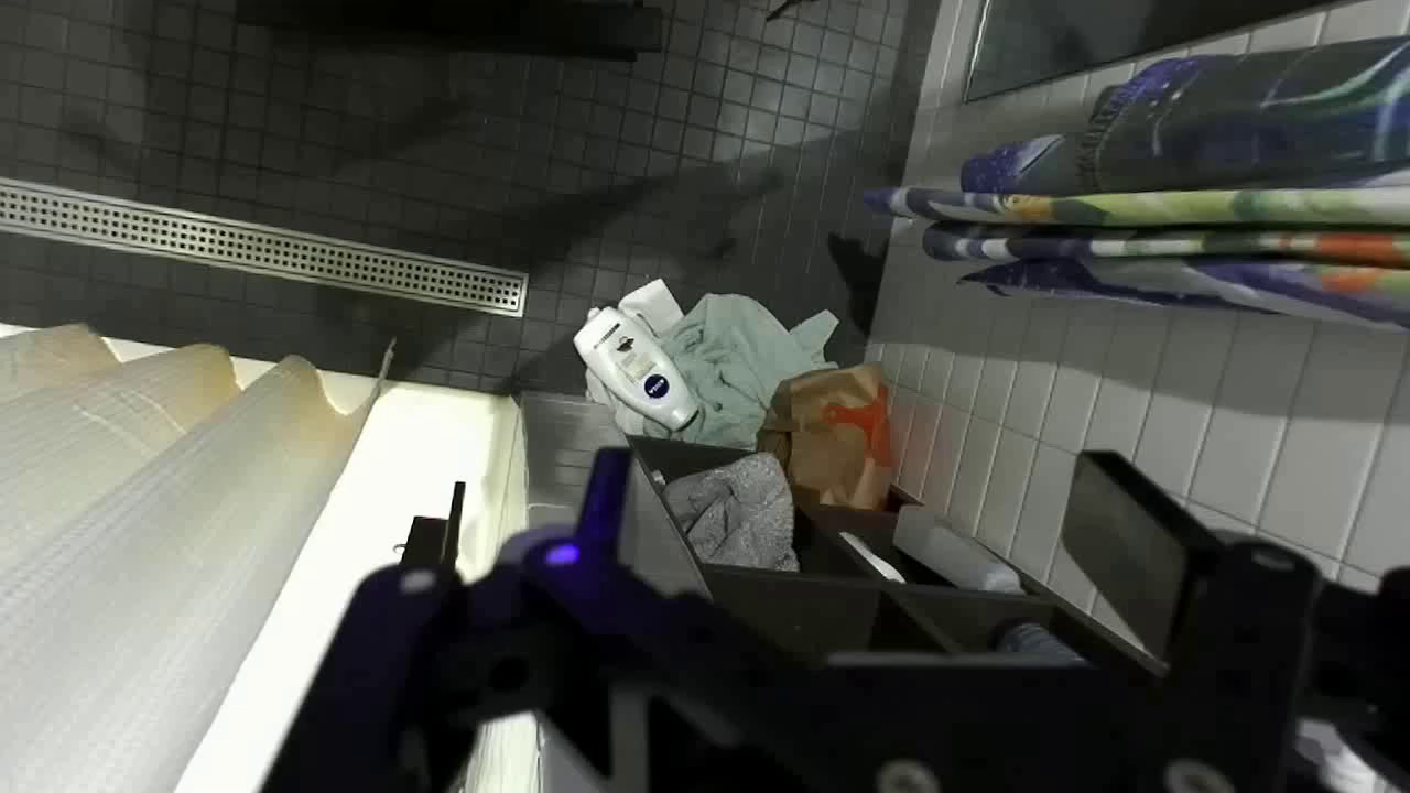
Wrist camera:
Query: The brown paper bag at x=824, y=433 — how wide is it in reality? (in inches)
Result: approximately 8.4 in
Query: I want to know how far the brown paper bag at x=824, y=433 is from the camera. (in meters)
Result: approximately 1.201 m
